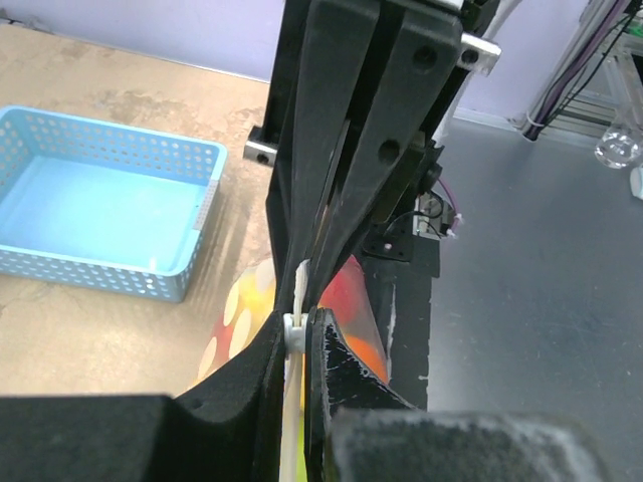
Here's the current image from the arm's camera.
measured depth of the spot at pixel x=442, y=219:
65.0 cm
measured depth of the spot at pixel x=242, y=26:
79.1 cm
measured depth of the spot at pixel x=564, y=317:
58.5 cm
